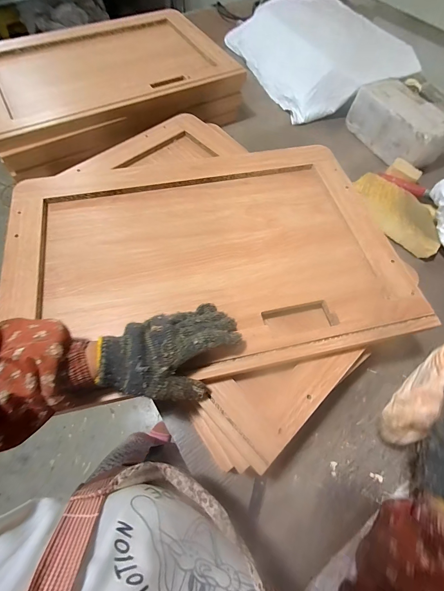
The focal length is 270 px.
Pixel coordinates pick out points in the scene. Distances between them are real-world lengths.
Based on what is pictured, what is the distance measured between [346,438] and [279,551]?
6.88 inches

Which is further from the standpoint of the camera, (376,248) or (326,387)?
(376,248)

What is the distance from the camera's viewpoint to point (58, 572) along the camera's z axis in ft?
0.563

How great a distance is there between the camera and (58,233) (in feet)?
1.371

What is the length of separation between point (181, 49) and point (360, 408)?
88.5cm

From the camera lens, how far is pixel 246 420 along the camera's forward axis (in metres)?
0.337

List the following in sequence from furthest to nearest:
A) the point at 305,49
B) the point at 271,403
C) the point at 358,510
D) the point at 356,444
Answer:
the point at 305,49 → the point at 356,444 → the point at 358,510 → the point at 271,403

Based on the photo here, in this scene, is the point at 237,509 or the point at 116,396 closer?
the point at 116,396

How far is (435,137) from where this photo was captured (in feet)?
1.949

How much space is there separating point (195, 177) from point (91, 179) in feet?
0.624

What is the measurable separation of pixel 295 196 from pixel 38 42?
2.493 ft

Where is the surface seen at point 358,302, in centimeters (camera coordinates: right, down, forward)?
(19.4, 1.0, 39.8)

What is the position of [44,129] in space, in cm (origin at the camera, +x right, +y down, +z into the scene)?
(-34.6, -32.4, 51.4)

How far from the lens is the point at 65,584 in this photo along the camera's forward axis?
0.553 feet

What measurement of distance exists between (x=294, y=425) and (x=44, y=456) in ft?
3.896

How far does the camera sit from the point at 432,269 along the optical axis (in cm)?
57.6

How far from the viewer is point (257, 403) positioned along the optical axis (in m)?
0.346

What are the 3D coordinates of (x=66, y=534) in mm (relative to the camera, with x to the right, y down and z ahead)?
(-112, 173, 194)

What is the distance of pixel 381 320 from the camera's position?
382mm

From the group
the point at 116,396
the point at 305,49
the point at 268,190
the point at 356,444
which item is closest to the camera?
the point at 116,396

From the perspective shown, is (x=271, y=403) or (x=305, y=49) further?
(x=305, y=49)

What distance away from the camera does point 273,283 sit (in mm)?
413

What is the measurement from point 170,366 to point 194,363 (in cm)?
5.6
